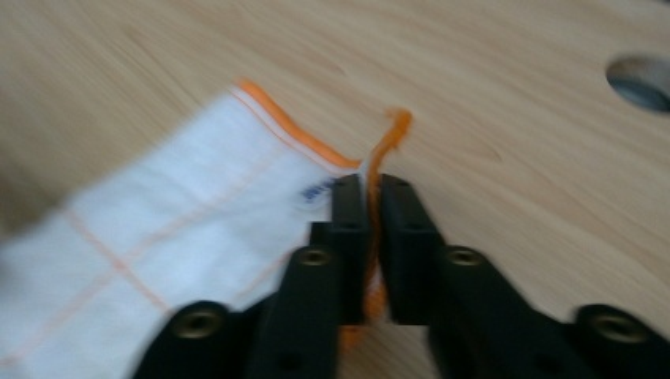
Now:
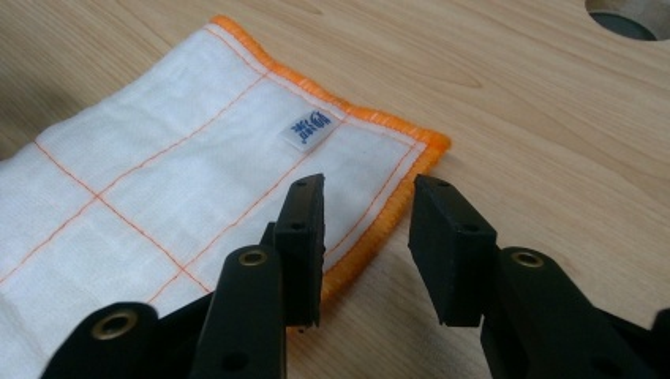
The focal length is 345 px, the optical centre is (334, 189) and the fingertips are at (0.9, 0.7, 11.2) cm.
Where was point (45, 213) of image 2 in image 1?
[69, 282]
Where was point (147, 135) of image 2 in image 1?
[171, 202]
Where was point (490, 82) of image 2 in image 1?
[509, 155]
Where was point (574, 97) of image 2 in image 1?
[593, 173]
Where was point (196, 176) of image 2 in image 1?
[214, 243]
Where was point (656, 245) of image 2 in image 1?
out of view
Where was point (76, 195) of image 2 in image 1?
[100, 263]
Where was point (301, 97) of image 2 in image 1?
[318, 163]
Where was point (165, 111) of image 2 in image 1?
[189, 178]
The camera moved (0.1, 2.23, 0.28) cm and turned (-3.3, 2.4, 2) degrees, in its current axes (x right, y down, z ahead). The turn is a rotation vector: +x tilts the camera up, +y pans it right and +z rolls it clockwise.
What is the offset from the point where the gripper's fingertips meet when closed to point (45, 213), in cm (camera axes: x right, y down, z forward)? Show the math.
Match in image 1: (69, 282)
Lens distortion: small
Corrected for the turn = (69, 282) rotated by (3.3, -2.4, -2) degrees = (53, 273)
Disparity in y = 273 - 213 = 60 px
Pixels from centre = 273 - 189 = 84 px
Depth = (focal length * move down - pixels from centre * move ahead) / disparity = (345 * 2.23 - 84 * 0.28) / 60 = (769.35 - 23.52) / 60 = 745.83 / 60 = 12.4 cm
Right of the camera = (x - centre x) * depth / focal length = (45 - 334) * 12.4 / 345 = -10.4 cm
Down from the camera = (y - centre y) * depth / focal length = (213 - 189) * 12.4 / 345 = 0.9 cm
Offset = (right, down, depth) - fingertips = (-10.4, 0.9, 12.4) - (0.9, 0.7, 11.2) = (-11.3, 0.2, 1.2) cm
If I closed now, would that point be between the fingertips? no
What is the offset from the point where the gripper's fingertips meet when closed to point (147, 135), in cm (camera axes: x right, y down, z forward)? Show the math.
Match in image 1: (171, 202)
Lens distortion: small
Corrected for the turn = (171, 202) rotated by (3.3, -2.4, -2) degrees = (153, 188)
Disparity in y = 188 - 135 = 53 px
Pixels from centre = 188 - 189 = -1 px
Depth = (focal length * move down - pixels from centre * move ahead) / disparity = (345 * 2.23 - (-1) * 0.28) / 53 = (769.35 - (-0.28)) / 53 = 769.63 / 53 = 14.5 cm
Right of the camera = (x - centre x) * depth / focal length = (147 - 334) * 14.5 / 345 = -7.9 cm
Down from the camera = (y - centre y) * depth / focal length = (135 - 189) * 14.5 / 345 = -2.3 cm
Offset = (right, down, depth) - fingertips = (-7.9, -2.3, 14.5) - (0.9, 0.7, 11.2) = (-8.8, -3.0, 3.3) cm
If I closed now, would that point be between the fingertips? no
